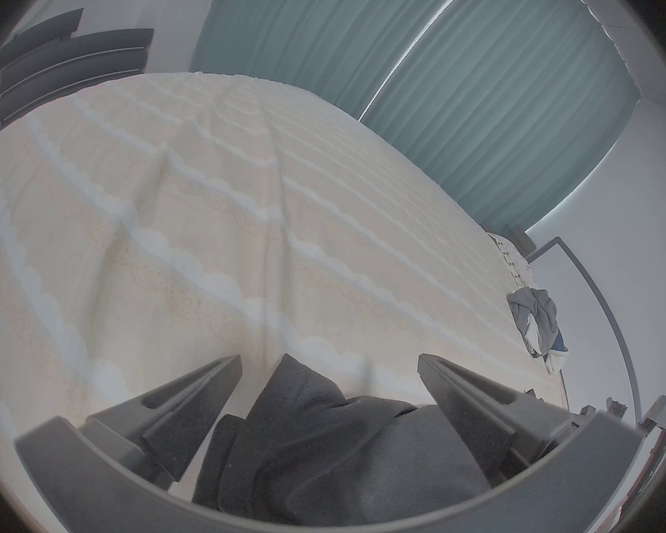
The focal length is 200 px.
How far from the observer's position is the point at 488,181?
3.928 feet

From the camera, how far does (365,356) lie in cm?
13.8

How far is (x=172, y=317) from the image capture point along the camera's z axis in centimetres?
8.4

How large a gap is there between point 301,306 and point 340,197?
16.8 centimetres

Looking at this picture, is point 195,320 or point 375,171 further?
point 375,171

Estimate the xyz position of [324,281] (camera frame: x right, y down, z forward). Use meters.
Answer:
(-0.007, 0.012, 0.157)

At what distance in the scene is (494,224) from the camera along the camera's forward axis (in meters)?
1.43

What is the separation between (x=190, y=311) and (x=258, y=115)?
348 mm

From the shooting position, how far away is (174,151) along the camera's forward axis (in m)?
0.14

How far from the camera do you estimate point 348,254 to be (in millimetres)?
192

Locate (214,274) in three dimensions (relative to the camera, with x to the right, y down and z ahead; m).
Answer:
(-0.074, 0.005, 0.110)

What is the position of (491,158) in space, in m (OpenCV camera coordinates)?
(1.178, -0.790, 1.076)

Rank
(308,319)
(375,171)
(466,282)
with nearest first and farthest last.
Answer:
(308,319) → (466,282) → (375,171)

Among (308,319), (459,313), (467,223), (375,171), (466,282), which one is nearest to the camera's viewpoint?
(308,319)

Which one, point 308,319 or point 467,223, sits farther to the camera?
point 467,223

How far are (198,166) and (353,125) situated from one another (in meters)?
0.75

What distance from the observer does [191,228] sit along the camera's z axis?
0.12m

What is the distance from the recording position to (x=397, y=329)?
17.1 cm

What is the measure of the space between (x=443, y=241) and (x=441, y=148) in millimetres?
1204

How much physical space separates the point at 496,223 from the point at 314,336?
6.604 ft

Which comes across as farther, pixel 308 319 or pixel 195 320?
pixel 308 319

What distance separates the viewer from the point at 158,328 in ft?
0.25

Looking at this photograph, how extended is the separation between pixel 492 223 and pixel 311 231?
194.0cm
